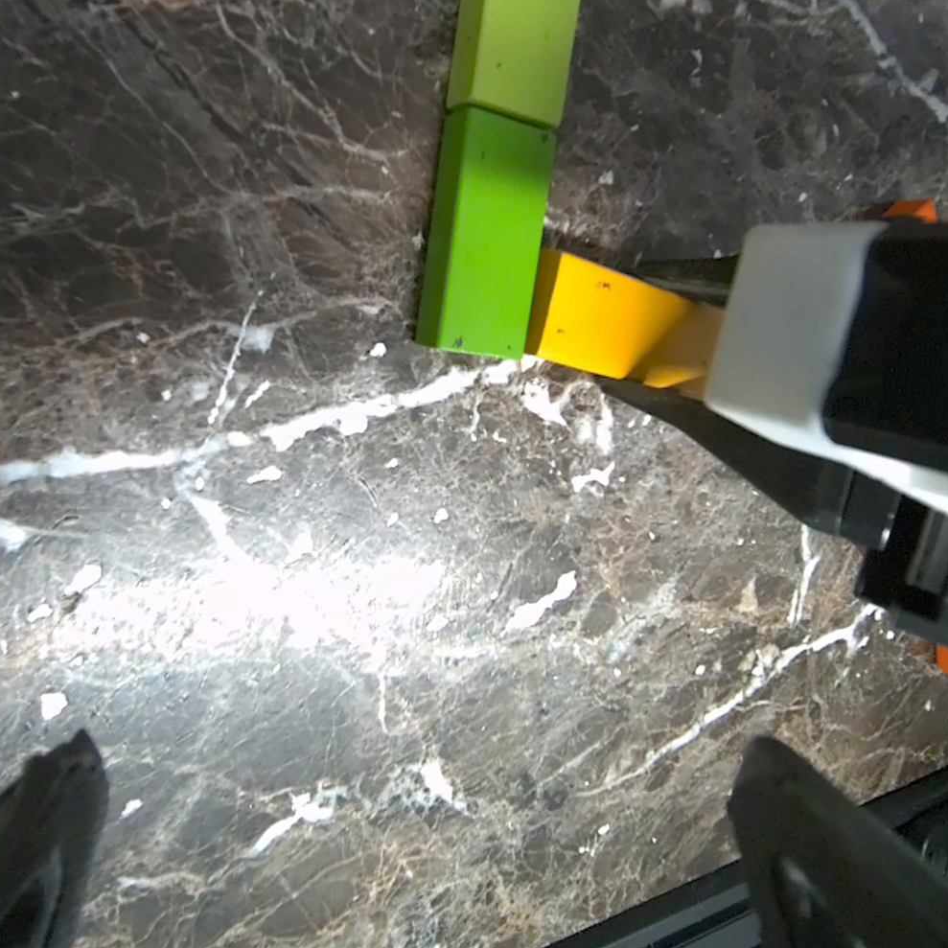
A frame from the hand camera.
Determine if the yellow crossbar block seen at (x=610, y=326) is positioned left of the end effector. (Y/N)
N.
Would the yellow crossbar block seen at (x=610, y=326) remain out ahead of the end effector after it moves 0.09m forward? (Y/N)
Y.
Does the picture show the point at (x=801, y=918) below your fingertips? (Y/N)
Y.
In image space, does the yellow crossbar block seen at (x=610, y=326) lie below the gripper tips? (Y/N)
N.
